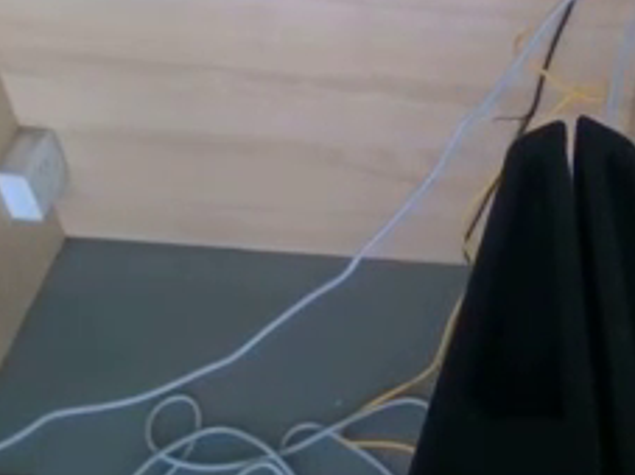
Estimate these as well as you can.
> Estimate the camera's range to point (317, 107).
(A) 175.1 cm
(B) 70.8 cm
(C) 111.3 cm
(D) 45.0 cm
(C)
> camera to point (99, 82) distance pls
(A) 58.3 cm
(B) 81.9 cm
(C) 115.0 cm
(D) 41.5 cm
(C)
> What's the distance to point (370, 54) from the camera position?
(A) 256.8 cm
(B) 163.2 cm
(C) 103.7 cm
(C)
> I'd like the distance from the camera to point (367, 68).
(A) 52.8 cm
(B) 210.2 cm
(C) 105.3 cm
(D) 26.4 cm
(C)
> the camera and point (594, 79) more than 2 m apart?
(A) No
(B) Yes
(A)
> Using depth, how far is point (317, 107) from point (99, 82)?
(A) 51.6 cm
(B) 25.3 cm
(B)
